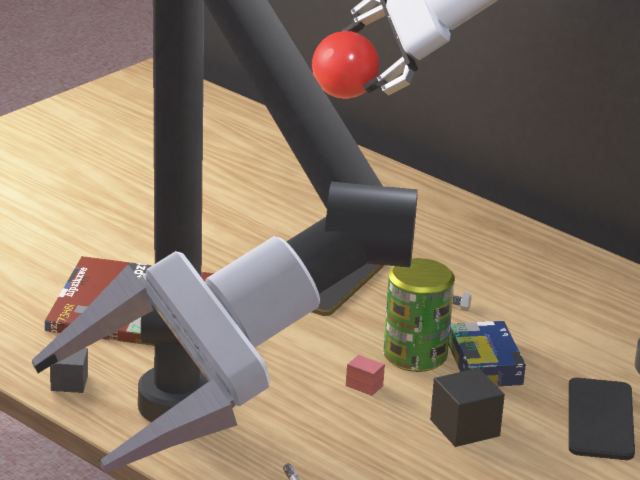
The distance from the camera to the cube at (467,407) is 2.14 metres.
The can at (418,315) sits 2.24 metres from the camera.
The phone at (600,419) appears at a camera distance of 2.20 metres.
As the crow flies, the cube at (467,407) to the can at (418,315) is 0.15 metres.
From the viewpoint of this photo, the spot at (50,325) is 2.32 metres away.
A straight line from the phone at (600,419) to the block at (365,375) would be 0.26 metres long.
